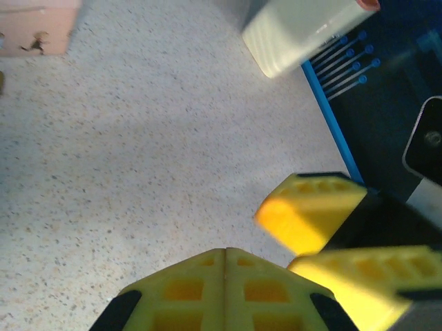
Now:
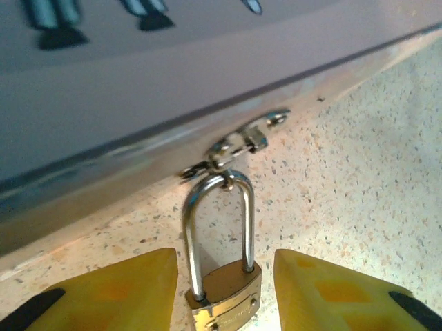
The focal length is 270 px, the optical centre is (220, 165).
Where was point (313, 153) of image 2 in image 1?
[186, 204]
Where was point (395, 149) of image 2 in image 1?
[238, 209]
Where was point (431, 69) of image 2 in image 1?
[280, 166]
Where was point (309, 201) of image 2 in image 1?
[177, 227]
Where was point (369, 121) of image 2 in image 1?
[226, 191]
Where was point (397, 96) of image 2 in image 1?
[250, 180]
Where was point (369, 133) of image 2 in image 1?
[224, 198]
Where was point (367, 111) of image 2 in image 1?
[226, 186]
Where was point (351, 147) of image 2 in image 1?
[210, 204]
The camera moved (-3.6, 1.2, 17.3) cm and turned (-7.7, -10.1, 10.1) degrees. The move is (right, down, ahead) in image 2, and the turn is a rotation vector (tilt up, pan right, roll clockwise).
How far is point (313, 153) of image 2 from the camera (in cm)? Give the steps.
Same point in image 1: (186, 204)
Lens distortion: small
Without the rotation = (186, 204) rotated by (7.7, 10.1, -10.1) degrees = (238, 169)
Disparity in x = 238 - 313 = -75 px
Pixels from centre = 238 - 220 = 18 px
Depth = (focal length * move right - pixels from centre * move ahead) / disparity = (270 * (-3.6) - 18 * 17.3) / (-75) = (-972 - 311.4) / (-75) = -1283.4 / (-75) = 17.1 cm
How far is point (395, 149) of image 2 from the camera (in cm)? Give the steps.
Same point in image 1: (238, 209)
Lens distortion: small
Without the rotation = (238, 209) rotated by (7.7, 10.1, -10.1) degrees = (291, 165)
Disparity in x = 291 - 395 = -104 px
Pixels from centre = 291 - 220 = 71 px
Depth = (focal length * move right - pixels from centre * move ahead) / disparity = (270 * (-3.6) - 71 * 17.3) / (-104) = (-972 - 1228.3) / (-104) = -2200.3 / (-104) = 21.2 cm
